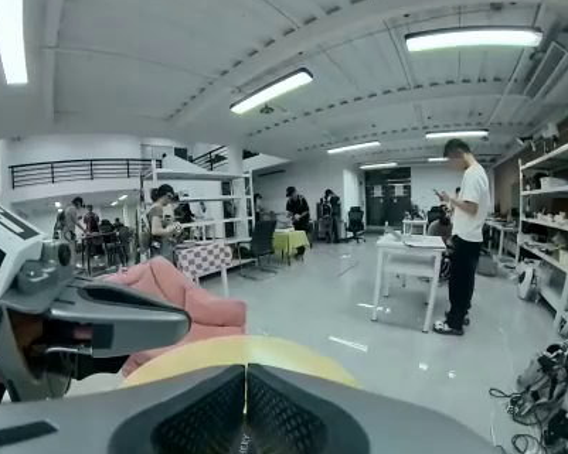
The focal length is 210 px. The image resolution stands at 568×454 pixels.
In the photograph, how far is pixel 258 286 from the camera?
3.163m

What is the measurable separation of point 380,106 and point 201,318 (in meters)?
3.891

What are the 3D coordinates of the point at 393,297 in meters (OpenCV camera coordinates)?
(1.427, 0.864, 2.557)

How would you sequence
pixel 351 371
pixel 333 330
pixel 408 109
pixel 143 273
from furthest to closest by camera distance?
pixel 408 109 > pixel 333 330 > pixel 351 371 > pixel 143 273

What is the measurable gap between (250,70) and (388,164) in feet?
16.677

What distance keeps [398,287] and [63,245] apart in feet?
11.178

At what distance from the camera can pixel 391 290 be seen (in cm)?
278.6

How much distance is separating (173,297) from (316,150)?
5.732m

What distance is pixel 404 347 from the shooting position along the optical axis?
155.4cm

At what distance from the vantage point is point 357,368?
136.1cm

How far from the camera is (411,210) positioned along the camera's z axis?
19.001 feet

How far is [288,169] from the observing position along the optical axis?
6305 mm

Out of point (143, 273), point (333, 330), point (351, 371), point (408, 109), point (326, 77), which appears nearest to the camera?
point (143, 273)

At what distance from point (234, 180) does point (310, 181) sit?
2.554m

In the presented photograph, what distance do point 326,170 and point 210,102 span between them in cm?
405.2

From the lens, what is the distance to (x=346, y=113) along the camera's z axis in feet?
11.885

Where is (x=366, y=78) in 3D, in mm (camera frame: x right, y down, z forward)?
(1198, -2109, 2757)

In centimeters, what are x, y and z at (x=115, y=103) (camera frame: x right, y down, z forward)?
(-230.1, -188.7, 233.8)

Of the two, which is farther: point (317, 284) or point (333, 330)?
point (317, 284)

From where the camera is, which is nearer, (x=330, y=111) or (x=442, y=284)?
(x=442, y=284)

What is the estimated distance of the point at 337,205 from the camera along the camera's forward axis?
6.100 metres

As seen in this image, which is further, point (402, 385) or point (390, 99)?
point (390, 99)

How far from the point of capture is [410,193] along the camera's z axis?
5810mm
